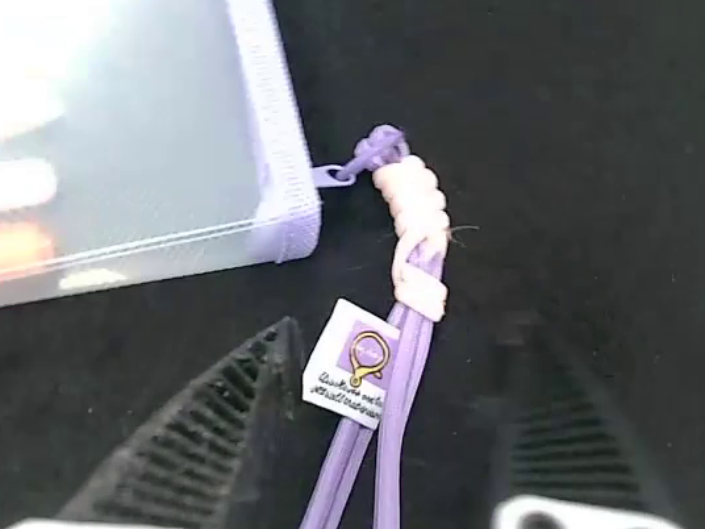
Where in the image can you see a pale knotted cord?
[414, 204]

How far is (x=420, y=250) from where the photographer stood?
0.588ft

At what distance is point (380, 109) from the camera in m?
0.190

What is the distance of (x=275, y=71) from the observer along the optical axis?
0.562ft

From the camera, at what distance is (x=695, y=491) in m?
0.200

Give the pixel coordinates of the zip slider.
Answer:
(336, 174)

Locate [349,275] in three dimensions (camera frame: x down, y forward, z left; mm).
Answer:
(3, 180, 1)

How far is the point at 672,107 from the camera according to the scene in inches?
8.73

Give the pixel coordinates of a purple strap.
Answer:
[388, 452]

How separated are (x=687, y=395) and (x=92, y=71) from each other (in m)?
0.216

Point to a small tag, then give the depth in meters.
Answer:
(355,365), 0.167 meters

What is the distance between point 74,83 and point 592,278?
0.564 ft

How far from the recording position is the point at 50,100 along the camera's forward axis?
163 millimetres

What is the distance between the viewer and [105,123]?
166 mm

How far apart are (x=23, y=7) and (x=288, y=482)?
15.1 centimetres

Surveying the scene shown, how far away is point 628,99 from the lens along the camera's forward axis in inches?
8.53

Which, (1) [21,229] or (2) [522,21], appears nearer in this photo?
(1) [21,229]

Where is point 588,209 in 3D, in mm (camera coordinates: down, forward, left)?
(-19, 206, -82)

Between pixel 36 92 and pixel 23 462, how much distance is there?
0.097 metres
